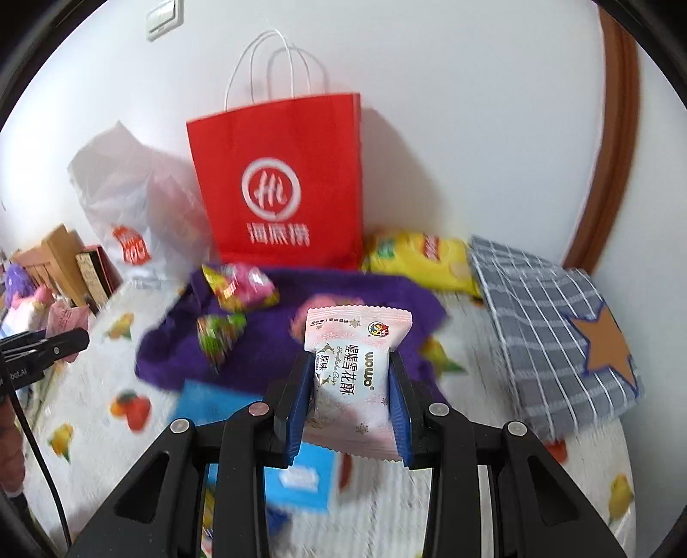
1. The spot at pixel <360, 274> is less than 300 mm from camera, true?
No
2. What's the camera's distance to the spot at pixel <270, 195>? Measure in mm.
318 mm
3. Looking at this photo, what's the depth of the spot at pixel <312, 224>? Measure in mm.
337 mm
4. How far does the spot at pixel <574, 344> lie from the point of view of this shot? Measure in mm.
271 mm
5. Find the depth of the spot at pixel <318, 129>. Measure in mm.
254 mm
